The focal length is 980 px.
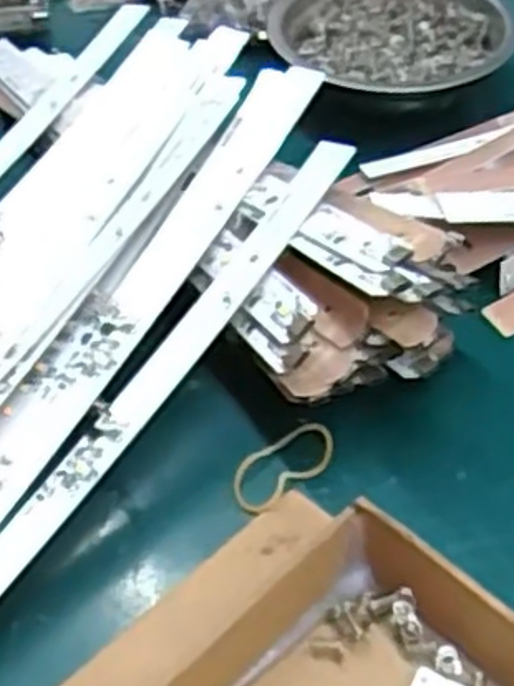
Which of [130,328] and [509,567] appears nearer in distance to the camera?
[509,567]

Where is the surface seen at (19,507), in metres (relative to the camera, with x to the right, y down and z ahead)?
(-0.075, 0.052, 0.321)

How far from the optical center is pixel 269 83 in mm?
410

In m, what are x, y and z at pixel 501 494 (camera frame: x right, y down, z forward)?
(0.086, 0.053, 0.342)

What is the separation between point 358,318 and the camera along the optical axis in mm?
342

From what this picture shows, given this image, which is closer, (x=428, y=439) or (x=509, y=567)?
(x=509, y=567)

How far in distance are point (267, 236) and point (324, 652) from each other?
14.8cm

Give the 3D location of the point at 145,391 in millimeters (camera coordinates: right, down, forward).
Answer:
(-38, 16, 338)

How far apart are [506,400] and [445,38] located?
0.235 meters

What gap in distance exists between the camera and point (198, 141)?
1.314ft

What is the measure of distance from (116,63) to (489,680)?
327 millimetres

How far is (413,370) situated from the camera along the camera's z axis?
364 millimetres

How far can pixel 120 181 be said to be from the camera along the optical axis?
0.397 metres

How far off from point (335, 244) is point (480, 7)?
24.7 centimetres

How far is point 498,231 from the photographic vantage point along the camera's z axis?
0.400 metres

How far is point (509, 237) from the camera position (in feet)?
1.319

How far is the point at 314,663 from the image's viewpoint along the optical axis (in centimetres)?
30.0

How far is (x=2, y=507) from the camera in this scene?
1.059ft

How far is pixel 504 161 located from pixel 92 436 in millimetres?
218

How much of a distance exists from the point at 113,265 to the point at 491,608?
18.5cm
